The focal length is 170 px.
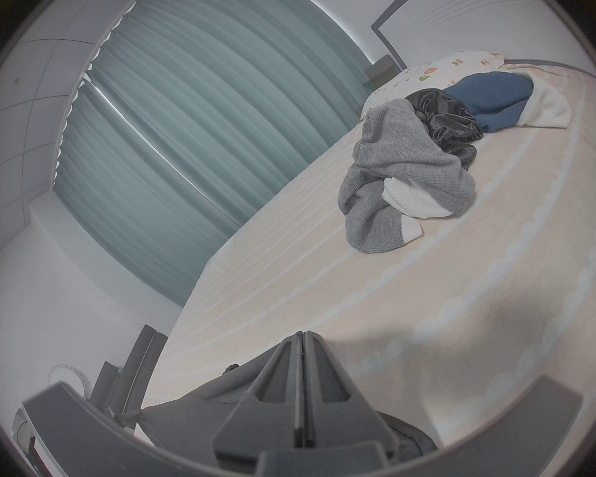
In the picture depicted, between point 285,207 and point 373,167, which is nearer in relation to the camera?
point 373,167

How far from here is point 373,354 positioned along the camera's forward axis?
0.459 ft

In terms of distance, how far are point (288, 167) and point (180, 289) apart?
2072 mm

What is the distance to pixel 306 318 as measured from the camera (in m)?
0.234

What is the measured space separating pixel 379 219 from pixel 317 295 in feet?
0.481

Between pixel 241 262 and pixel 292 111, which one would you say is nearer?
pixel 241 262

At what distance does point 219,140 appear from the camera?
118.0 centimetres

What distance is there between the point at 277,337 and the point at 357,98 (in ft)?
5.286

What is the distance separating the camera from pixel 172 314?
1982 millimetres

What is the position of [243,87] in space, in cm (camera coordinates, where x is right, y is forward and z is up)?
(-39.1, 100.0, 109.5)

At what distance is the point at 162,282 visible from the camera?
1917mm

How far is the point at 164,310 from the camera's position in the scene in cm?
190.5

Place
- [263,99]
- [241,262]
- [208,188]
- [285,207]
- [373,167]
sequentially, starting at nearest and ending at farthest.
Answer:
1. [373,167]
2. [241,262]
3. [285,207]
4. [263,99]
5. [208,188]

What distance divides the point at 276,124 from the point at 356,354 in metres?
1.422

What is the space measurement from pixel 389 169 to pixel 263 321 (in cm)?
32.5

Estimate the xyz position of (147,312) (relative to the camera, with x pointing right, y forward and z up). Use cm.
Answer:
(-193.9, 167.9, -92.7)

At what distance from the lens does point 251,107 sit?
1.085 metres

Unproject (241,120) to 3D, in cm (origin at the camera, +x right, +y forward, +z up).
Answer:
(-41.7, 112.6, 88.0)

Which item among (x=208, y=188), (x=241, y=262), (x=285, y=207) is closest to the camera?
(x=241, y=262)

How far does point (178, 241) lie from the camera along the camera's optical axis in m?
1.633

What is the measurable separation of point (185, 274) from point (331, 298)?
222.2 cm

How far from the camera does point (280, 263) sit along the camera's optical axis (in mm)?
410

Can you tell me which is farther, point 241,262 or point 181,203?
point 181,203
